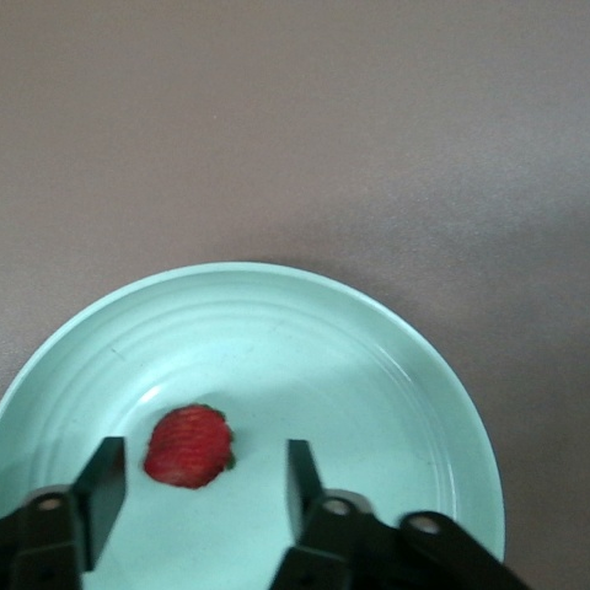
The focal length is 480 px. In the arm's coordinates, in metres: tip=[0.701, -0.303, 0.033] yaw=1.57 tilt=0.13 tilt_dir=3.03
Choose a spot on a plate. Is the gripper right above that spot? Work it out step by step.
Plate: pixel (377, 382)
Spot straight below the gripper: (205, 479)
Error right in the image ~ 0.069 m
Error up in the image ~ 0.029 m
Image right, in the arm's axes = (cos(yaw), sin(yaw)) = (cos(1.57), sin(1.57)) = (0.001, 1.000)
Image up, in the arm's axes = (-sin(yaw), cos(yaw)) = (-1.000, 0.001)
Move = error right * image right + error up * image up = 0.069 * (0.001, 1.000) + 0.029 * (-1.000, 0.001) = (-0.029, 0.069) m
Goal = tip + move = (0.701, -0.303) + (-0.029, 0.069) = (0.672, -0.234) m
Distance to move = sqrt((-0.029)**2 + 0.069**2) = 0.075 m
Lined up (within 0.02 m)? 0.075 >= 0.02, so no
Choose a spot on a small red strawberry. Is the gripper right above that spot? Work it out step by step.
Small red strawberry: pixel (191, 445)
Spot straight below the gripper: (205, 479)
Error right in the image ~ -0.005 m
Error up in the image ~ 0.011 m
Image right, in the arm's axes = (cos(yaw), sin(yaw)) = (cos(1.57), sin(1.57)) = (0.001, 1.000)
Image up, in the arm's axes = (-sin(yaw), cos(yaw)) = (-1.000, 0.001)
Move = error right * image right + error up * image up = -0.005 * (0.001, 1.000) + 0.011 * (-1.000, 0.001) = (-0.011, -0.005) m
Goal = tip + move = (0.701, -0.303) + (-0.011, -0.005) = (0.690, -0.308) m
Distance to move = sqrt((-0.011)**2 + (-0.005)**2) = 0.012 m
Lined up (within 0.02 m)? 0.012 < 0.02, so yes
